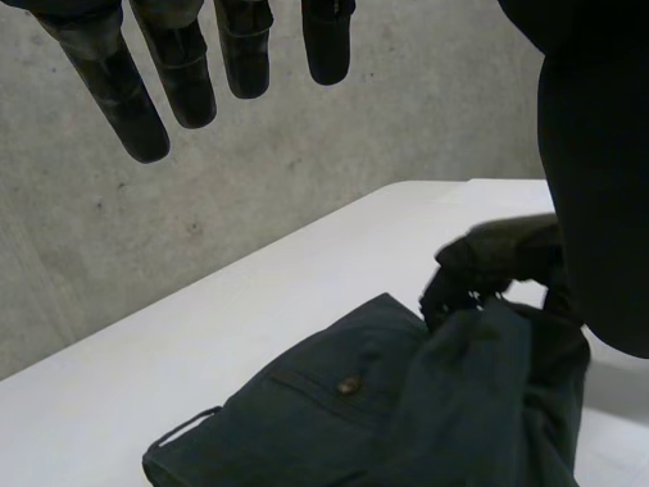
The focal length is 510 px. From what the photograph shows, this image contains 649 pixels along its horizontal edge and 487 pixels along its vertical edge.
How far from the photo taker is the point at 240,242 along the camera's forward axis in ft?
2.656

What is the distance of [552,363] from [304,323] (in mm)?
290

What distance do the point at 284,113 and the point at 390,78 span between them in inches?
10.53

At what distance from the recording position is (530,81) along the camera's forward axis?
1327mm

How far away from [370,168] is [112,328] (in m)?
0.546

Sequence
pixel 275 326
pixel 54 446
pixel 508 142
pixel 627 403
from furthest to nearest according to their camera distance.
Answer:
pixel 508 142, pixel 275 326, pixel 54 446, pixel 627 403

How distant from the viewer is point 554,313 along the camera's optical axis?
0.312 meters

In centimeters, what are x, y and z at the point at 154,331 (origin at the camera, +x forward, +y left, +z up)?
(62.3, 20.9, -10.9)

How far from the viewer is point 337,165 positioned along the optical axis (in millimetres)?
927

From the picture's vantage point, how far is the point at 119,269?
0.691 metres

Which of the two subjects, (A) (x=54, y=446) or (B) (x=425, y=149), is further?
(B) (x=425, y=149)

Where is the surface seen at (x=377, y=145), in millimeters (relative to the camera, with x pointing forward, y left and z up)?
(985, -104, 190)

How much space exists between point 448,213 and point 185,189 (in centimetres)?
38.9

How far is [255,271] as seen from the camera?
0.733 m

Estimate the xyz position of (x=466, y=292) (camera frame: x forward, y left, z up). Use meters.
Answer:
(0.353, -0.101, -0.035)

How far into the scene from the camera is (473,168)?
1.206 m

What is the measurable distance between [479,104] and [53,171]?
0.925m

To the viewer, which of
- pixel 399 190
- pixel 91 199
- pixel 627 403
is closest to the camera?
pixel 627 403

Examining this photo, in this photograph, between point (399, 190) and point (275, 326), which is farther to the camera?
point (399, 190)

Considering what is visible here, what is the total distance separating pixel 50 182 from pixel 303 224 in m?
0.397

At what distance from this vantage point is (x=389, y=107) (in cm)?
99.5

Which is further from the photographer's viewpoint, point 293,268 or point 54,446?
point 293,268

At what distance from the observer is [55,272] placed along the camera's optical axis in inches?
25.19
